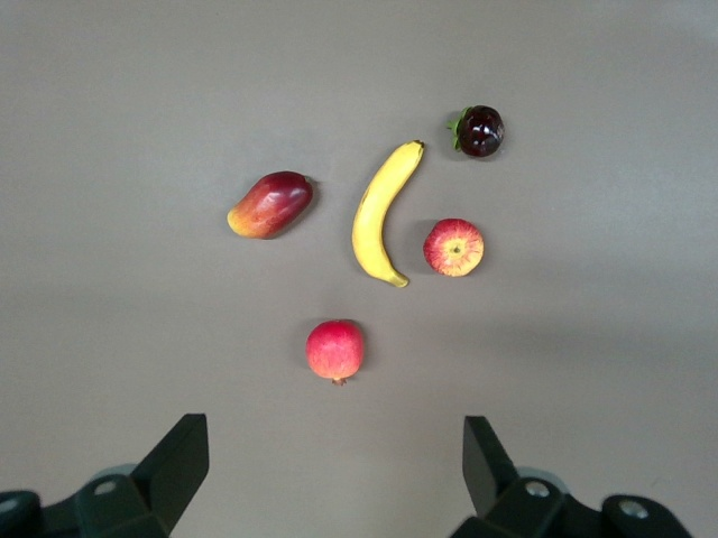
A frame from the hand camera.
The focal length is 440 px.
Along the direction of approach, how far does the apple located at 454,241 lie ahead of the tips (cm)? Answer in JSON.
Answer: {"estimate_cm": 37.0}
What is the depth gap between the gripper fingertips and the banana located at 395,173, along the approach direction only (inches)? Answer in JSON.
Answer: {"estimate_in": 15.8}
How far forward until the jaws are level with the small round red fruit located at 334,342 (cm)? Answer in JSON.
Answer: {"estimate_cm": 39.3}
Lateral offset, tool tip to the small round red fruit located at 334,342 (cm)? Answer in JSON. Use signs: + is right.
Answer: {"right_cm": -2.6}
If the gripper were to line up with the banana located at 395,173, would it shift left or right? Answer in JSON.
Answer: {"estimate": "right"}
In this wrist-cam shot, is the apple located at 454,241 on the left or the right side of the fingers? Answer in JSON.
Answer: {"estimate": "right"}
